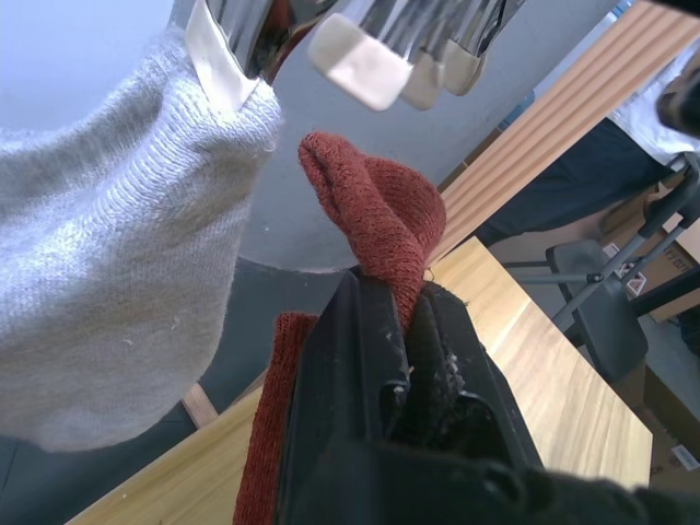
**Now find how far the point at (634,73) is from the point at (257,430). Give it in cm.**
It's about 34.9 cm.

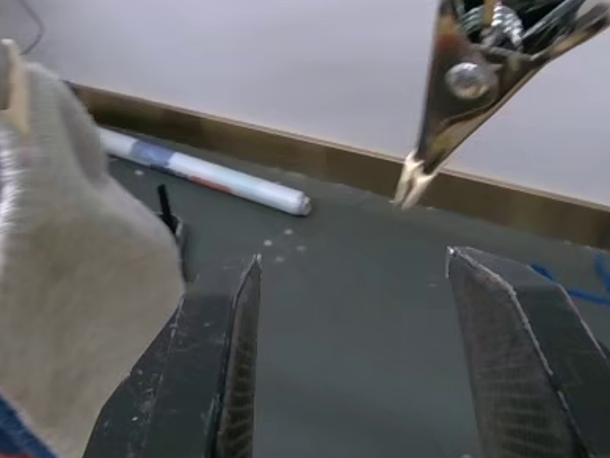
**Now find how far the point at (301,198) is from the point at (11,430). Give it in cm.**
It's about 96.5 cm.

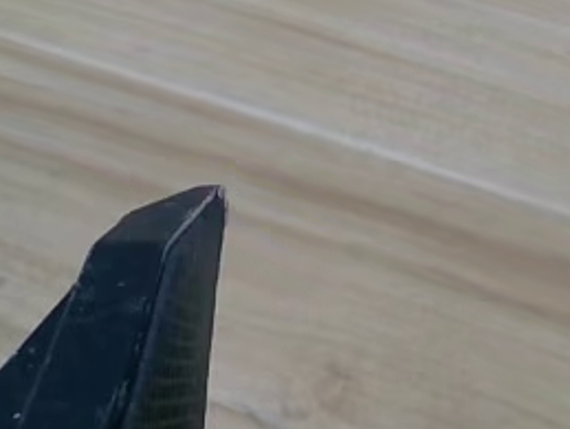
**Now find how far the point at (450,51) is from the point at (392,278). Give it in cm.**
It's about 8.3 cm.

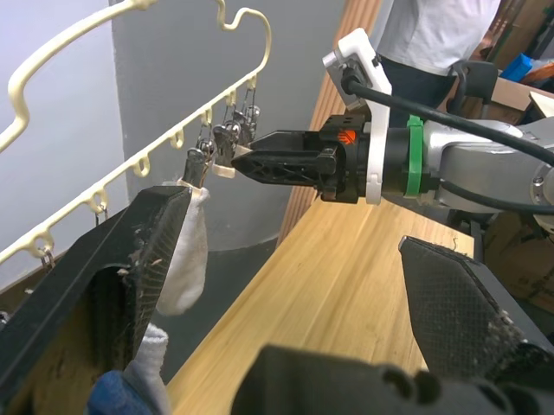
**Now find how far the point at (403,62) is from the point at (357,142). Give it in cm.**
It's about 94.3 cm.

